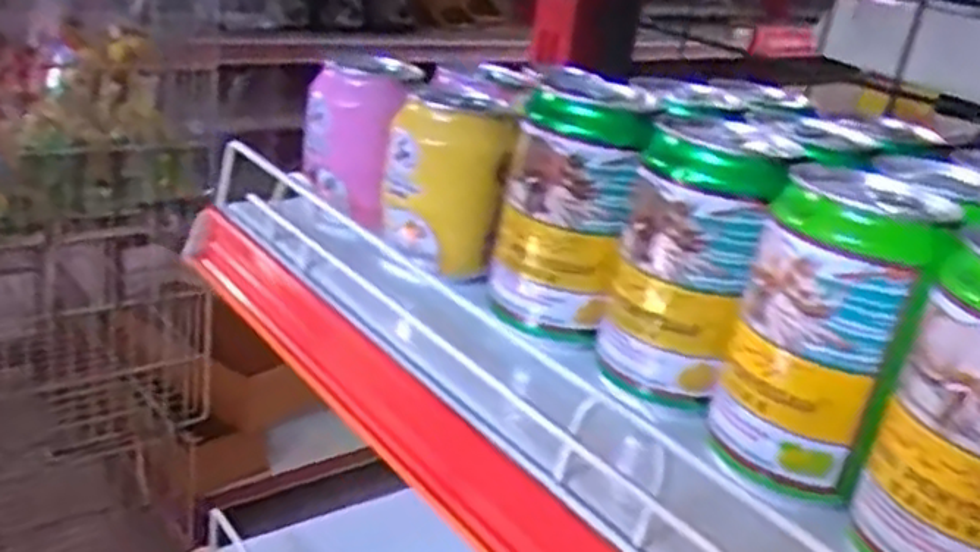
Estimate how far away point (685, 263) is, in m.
0.35
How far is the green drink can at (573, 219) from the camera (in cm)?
41.9
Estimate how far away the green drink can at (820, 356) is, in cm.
33.4
